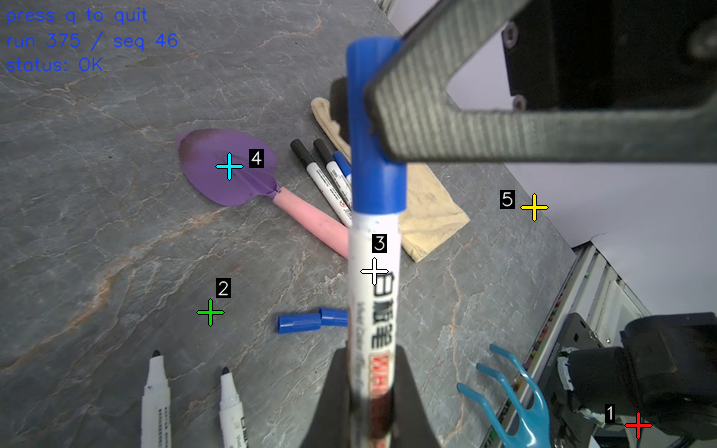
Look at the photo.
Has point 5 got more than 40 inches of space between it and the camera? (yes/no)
No
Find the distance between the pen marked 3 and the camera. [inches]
2.4
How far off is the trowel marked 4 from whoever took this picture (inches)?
9.0
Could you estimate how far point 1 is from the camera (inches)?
10.4
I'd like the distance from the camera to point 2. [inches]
7.6
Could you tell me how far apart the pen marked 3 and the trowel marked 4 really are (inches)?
8.5
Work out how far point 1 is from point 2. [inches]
17.1
